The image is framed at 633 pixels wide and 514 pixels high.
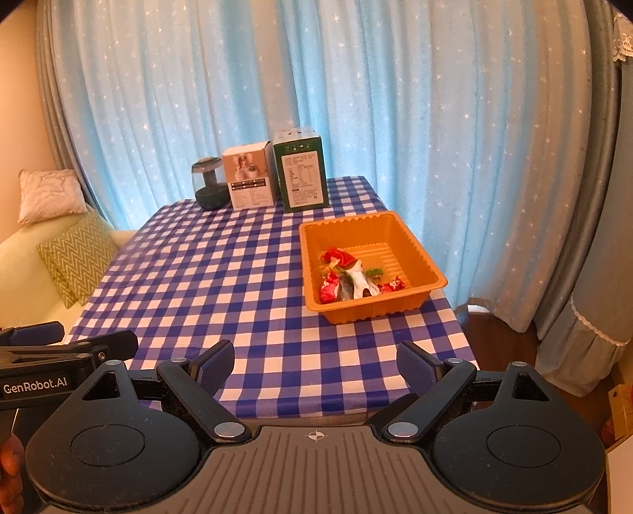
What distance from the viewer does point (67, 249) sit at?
1098mm

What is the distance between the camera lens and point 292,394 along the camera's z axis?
36.9 cm

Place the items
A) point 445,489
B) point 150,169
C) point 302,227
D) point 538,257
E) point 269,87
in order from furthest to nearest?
point 150,169 → point 538,257 → point 269,87 → point 302,227 → point 445,489

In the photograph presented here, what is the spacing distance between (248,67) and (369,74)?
1.517 ft

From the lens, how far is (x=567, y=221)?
33.11 inches

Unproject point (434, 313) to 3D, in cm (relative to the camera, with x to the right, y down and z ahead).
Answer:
(19.6, 6.5, 46.0)

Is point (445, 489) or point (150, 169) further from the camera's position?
point (150, 169)

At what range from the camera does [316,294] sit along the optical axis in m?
0.465

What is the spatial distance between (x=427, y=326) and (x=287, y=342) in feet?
0.730

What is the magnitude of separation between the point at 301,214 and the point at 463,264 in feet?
2.615

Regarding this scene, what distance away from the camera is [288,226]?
2.509 feet

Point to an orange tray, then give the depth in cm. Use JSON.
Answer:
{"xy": [411, 260], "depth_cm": 52.3}

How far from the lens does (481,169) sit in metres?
0.925

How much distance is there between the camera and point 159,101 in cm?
100.3

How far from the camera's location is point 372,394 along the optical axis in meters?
0.352

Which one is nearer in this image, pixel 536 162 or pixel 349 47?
pixel 349 47

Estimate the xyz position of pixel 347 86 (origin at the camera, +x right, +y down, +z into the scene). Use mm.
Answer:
(107, -626, 844)

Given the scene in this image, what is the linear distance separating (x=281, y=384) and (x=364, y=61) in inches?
37.53
